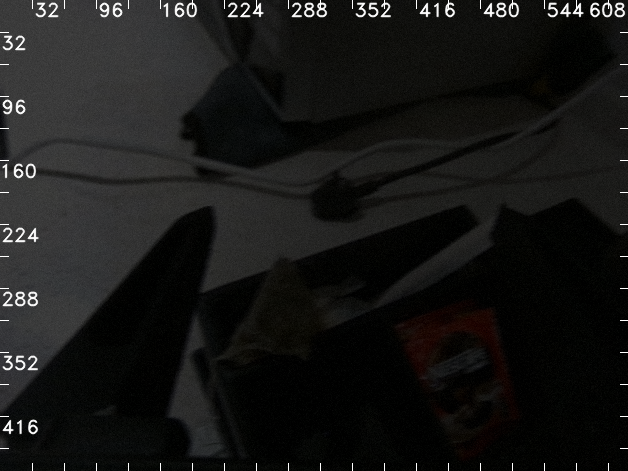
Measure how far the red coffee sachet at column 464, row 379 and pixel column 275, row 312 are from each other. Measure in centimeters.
The distance is about 12.2 centimetres.
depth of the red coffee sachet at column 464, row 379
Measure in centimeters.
22.9 centimetres or so.
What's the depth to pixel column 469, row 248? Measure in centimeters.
23.8 centimetres, roughly.
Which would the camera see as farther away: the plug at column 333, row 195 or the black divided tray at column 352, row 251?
The plug is farther.
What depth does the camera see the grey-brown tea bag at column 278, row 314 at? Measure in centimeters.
It's about 17.4 centimetres away.
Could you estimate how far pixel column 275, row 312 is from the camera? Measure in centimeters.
I'd say 17.4 centimetres.
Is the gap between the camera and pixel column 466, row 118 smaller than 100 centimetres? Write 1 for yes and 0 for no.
1
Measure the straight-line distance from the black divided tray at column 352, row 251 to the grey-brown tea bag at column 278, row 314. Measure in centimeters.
My estimate is 6.2 centimetres.
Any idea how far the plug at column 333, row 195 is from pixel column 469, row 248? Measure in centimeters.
13.4 centimetres
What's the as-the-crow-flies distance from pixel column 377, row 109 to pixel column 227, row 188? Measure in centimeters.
Straight line: 20.0 centimetres.
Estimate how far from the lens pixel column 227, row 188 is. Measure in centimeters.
Around 36.1 centimetres.
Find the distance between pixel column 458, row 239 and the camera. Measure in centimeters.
Roughly 24.0 centimetres from the viewpoint.
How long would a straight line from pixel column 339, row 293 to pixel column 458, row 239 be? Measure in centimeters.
The distance is about 7.8 centimetres.
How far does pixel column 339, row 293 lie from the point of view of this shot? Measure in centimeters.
22.1 centimetres, roughly.
